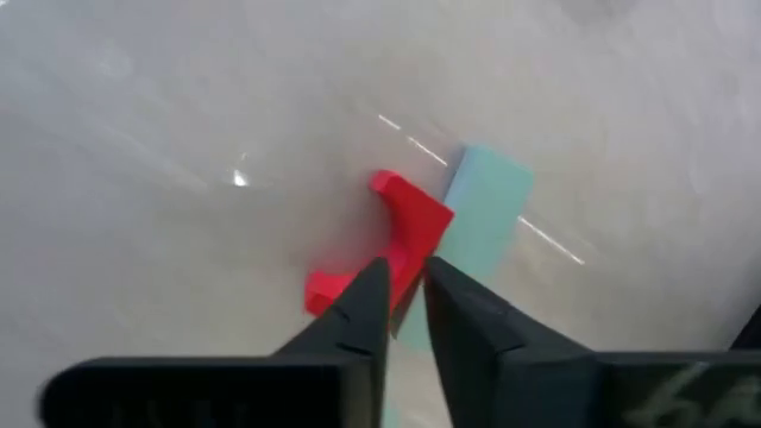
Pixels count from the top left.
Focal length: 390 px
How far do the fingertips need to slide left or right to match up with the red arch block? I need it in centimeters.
right by 0.6 centimetres
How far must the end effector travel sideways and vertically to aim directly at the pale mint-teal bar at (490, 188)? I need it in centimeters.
right by 3.9 centimetres / up by 0.4 centimetres
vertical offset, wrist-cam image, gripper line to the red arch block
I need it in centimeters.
up by 0.1 centimetres
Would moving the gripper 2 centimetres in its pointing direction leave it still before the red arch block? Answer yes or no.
yes
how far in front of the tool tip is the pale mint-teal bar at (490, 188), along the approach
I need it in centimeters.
7.0 centimetres
